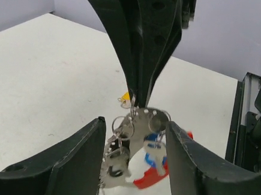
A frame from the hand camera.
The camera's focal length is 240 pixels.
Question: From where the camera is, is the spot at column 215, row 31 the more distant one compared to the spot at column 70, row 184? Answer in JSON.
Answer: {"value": true}

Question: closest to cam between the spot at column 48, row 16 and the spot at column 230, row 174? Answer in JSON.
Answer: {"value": "spot at column 230, row 174"}

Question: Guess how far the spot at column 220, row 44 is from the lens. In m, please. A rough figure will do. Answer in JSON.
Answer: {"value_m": 0.72}

